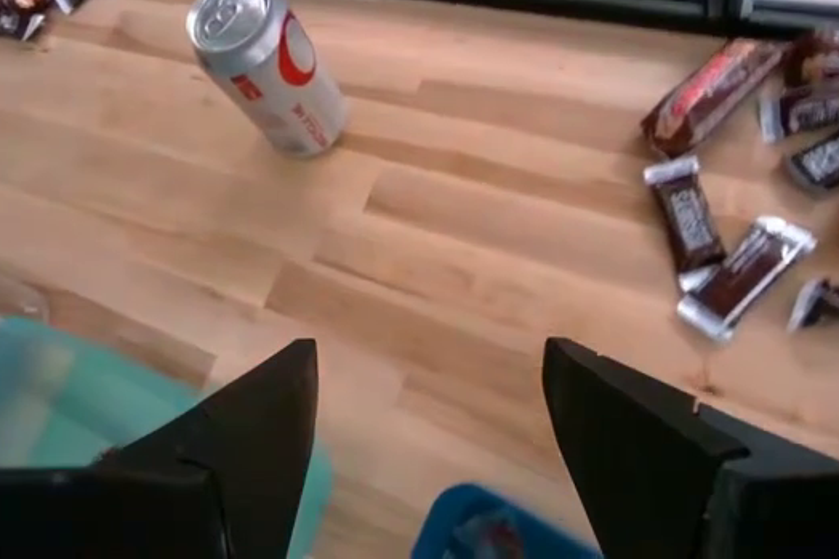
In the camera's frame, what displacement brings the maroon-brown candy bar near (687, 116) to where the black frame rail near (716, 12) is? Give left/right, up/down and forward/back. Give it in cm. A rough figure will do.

right by 3 centimetres / up by 7 centimetres / forward by 2 centimetres

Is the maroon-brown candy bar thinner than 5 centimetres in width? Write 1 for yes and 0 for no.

1

